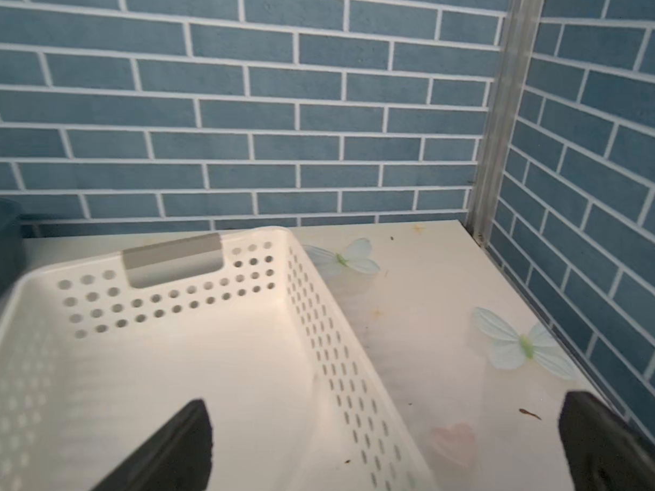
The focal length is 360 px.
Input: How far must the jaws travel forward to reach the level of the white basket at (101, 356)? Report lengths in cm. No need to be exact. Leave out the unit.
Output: 17
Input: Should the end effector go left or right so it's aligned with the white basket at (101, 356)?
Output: left
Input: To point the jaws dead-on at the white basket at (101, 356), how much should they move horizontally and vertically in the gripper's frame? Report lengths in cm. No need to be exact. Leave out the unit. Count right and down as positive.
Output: (-26, 17)
